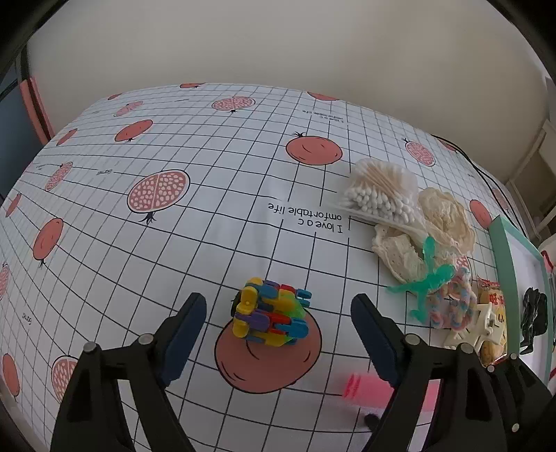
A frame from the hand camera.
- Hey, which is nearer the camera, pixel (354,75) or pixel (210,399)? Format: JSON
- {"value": "pixel (210,399)"}
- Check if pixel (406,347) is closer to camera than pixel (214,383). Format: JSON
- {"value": true}
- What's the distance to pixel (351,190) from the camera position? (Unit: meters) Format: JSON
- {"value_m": 0.174}
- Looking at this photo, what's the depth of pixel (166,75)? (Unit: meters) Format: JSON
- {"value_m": 0.405}
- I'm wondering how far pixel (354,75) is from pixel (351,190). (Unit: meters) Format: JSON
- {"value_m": 0.376}
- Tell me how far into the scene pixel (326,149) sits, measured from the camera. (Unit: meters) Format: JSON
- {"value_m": 0.241}
